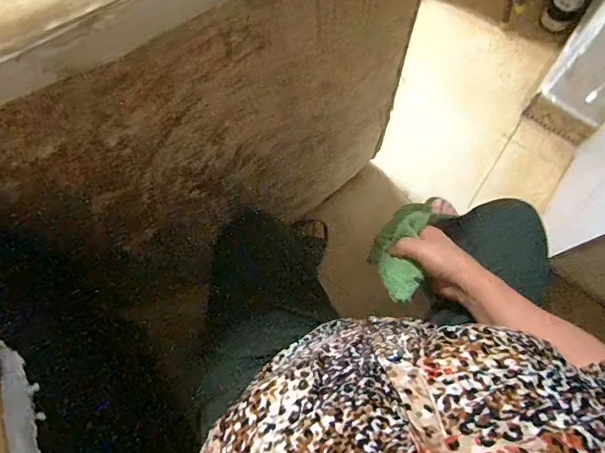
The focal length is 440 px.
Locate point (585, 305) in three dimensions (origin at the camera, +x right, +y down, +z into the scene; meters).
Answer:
(0.416, 0.116, 0.623)

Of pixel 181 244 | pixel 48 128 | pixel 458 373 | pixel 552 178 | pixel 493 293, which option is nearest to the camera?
pixel 458 373

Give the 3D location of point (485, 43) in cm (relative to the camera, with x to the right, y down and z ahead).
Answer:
(49.9, -49.9, 117.6)

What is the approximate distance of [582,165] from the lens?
101.2 cm

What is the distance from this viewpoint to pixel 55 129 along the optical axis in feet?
1.335

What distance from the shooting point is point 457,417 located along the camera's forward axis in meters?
0.242

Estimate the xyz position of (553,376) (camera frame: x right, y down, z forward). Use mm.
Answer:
(157, 94, 268)

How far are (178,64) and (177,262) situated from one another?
295mm

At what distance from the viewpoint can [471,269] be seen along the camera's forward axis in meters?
0.546

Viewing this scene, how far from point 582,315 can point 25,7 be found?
717 mm

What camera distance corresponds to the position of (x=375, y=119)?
0.848m

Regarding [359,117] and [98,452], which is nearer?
[98,452]

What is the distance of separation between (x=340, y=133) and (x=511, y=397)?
0.593 meters

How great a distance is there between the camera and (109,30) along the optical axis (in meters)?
0.341

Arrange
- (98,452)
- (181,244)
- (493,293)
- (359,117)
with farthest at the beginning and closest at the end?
(359,117) → (181,244) → (493,293) → (98,452)

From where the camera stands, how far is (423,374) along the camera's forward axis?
11.06 inches

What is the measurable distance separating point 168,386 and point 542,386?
0.440m

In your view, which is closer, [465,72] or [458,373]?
[458,373]

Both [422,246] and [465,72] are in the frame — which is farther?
[465,72]

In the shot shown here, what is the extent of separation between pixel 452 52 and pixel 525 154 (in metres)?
0.333

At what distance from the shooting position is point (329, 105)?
2.129ft

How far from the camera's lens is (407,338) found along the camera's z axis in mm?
335

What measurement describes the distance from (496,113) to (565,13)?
1.048 ft
